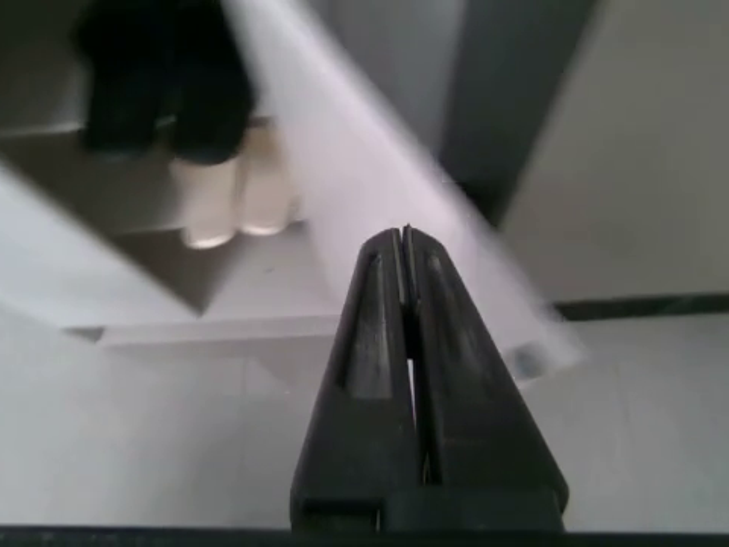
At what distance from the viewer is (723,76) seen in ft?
1.161

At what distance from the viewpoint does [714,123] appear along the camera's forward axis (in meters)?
0.403

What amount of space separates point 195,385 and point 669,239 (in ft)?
2.851

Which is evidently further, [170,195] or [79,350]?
[79,350]

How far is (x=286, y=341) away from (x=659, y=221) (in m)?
0.698

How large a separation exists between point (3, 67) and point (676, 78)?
66.2 cm

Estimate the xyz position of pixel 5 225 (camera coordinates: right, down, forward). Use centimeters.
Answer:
(-35.0, -4.7, 47.9)

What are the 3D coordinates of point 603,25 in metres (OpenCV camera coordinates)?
(0.148, -0.154, 0.303)

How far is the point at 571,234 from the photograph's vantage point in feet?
1.836

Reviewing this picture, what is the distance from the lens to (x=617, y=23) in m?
0.304

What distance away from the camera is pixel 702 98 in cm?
37.3

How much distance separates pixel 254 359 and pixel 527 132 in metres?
0.749

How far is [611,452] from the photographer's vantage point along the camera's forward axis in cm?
93.4

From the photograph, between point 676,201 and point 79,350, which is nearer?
point 676,201

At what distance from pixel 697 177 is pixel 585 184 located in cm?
11.3

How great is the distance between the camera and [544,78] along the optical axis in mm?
375

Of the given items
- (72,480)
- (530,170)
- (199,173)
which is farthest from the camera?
(72,480)

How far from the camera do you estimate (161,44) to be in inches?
18.83

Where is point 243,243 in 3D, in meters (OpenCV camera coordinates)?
(-0.229, -0.057, 0.937)

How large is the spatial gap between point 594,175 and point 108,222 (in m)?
0.636

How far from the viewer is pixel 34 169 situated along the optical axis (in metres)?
0.535

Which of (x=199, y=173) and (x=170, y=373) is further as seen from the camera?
(x=170, y=373)

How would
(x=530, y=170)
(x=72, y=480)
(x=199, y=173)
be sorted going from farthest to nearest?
(x=72, y=480) > (x=199, y=173) > (x=530, y=170)
